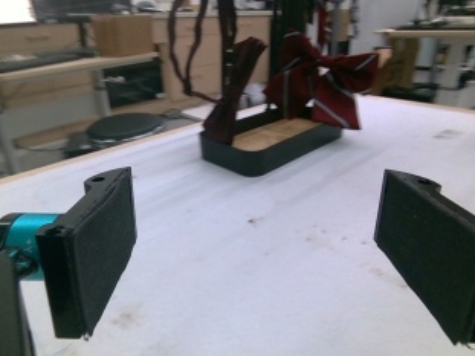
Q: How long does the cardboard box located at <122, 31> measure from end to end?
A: I'd put the cardboard box located at <122, 31> at 26.2cm.
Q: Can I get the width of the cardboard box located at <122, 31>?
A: My estimate is 17.2cm.
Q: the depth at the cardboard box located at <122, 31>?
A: Roughly 151.2cm.
